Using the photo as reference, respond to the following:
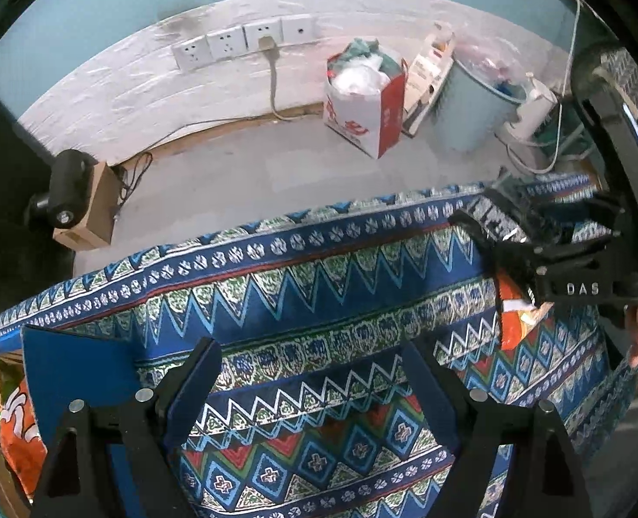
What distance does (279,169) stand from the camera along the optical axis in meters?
0.670

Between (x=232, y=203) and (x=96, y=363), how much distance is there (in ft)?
1.838

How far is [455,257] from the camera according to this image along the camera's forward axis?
0.207m

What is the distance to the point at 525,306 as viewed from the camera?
170 mm

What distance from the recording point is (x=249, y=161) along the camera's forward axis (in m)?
0.677

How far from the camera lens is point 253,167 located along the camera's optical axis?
0.671 m

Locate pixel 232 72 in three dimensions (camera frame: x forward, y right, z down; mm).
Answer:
(523, -214, -473)

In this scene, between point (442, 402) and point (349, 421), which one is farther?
point (349, 421)

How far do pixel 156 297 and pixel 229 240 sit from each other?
72 millimetres

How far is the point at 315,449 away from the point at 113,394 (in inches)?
6.09

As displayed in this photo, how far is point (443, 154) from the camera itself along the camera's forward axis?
27.58 inches

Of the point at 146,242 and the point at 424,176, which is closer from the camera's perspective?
the point at 146,242

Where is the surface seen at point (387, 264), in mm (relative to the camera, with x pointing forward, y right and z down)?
(200, 53, 4)

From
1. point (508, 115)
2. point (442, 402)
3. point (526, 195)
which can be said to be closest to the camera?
point (442, 402)

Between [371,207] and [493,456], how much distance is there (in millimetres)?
181

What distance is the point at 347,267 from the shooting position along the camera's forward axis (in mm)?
195

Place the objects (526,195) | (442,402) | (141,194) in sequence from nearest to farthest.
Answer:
(442,402) < (526,195) < (141,194)

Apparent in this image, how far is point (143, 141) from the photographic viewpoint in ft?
2.031

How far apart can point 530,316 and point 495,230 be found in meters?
0.086

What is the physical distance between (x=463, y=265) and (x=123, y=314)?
298mm

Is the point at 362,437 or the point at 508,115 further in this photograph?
the point at 508,115

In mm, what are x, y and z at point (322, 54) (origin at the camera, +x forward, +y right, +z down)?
(534, 14, -528)

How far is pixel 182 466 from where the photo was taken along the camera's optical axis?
140 mm
